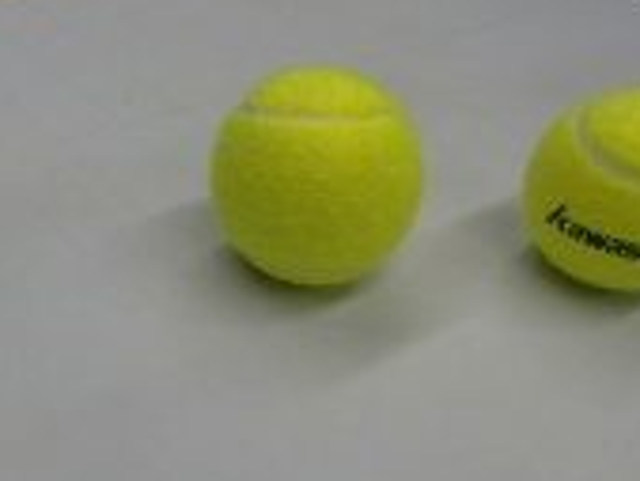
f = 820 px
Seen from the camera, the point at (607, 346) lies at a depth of 27 cm.
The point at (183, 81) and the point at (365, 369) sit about 20 cm from each other.
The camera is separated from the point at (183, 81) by 38 cm.
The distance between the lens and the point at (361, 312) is 26 cm.
